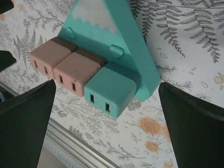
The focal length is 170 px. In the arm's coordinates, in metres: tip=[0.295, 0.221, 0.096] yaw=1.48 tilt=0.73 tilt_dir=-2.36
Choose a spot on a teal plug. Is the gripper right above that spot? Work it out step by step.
Teal plug: at (109, 89)
Spot straight below the gripper: (120, 74)
Offset right in the image ≈ -0.002 m
Offset up in the image ≈ -0.008 m
Image right, in the arm's axes = (cos(yaw), sin(yaw)) = (cos(1.48), sin(1.48)) = (0.091, 0.996)
Image up, in the arm's axes = (-sin(yaw), cos(yaw)) = (-0.996, 0.091)
Move = offset right · image right + offset up · image up = -0.002 · (0.091, 0.996) + (-0.008) · (-0.996, 0.091) = (0.008, -0.003) m
New position = tip + move = (0.295, 0.221) + (0.008, -0.003) = (0.303, 0.218) m
Distance to move = √(0.008² + (-0.003)²) = 0.009 m
Lined up (within 0.02 m)? 0.009 < 0.02, so yes
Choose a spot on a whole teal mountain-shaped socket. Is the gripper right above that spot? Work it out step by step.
Whole teal mountain-shaped socket: at (107, 19)
Spot straight below the gripper: (120, 74)
Offset right in the image ≈ -0.021 m
Offset up in the image ≈ 0.048 m
Image right, in the arm's axes = (cos(yaw), sin(yaw)) = (cos(1.48), sin(1.48)) = (0.091, 0.996)
Image up, in the arm's axes = (-sin(yaw), cos(yaw)) = (-0.996, 0.091)
Move = offset right · image right + offset up · image up = -0.021 · (0.091, 0.996) + 0.048 · (-0.996, 0.091) = (-0.050, -0.017) m
New position = tip + move = (0.295, 0.221) + (-0.050, -0.017) = (0.245, 0.204) m
Distance to move = √((-0.050)² + (-0.017)²) = 0.053 m
Lined up (within 0.02 m)? 0.053 ≥ 0.02, so no
